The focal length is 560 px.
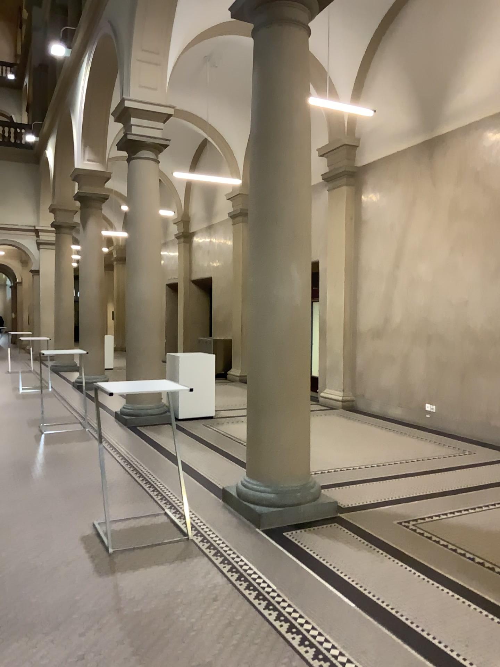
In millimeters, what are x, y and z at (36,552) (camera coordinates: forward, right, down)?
(3756, -1433, 1524)

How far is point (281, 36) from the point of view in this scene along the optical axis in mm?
4418

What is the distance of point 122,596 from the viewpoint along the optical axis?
3.19 m

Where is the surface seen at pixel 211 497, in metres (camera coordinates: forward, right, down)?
(4.82, -0.33, 1.48)

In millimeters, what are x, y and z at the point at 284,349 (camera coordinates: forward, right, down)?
(4422, 277, 182)

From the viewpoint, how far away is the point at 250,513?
432 centimetres

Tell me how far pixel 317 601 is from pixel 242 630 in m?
0.51

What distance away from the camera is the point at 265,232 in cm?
444

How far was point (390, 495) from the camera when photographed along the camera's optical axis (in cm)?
488

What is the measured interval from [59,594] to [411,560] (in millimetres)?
2223

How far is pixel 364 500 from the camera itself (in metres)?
4.78

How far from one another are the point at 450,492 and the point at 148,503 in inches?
104

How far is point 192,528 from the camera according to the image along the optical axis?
4199 mm

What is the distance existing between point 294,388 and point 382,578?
1528mm

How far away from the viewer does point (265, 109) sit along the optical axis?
4.45 meters

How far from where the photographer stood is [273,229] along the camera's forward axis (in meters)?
4.43

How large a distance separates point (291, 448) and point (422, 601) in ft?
5.12
